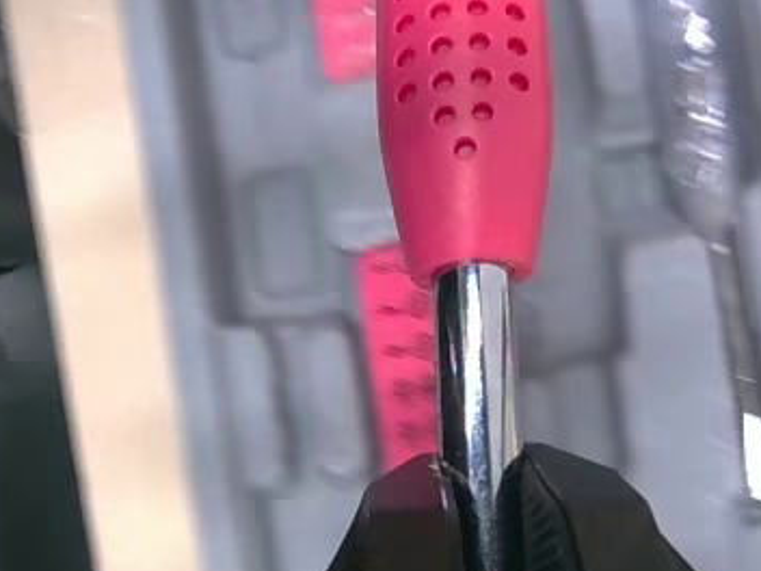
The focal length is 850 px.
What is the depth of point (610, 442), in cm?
15.2
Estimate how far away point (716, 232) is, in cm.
14.9
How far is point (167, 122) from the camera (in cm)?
15.6
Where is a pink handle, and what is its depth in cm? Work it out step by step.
Location: (463, 7)
Opposite edges: (379, 81), (550, 81)
Apparent size = 550 - 379 = 171 px
Actual size ≈ 2.1 cm
Depth = focal length · actual size / apparent size = 850 · 2.1 / 171 = 10.4 cm
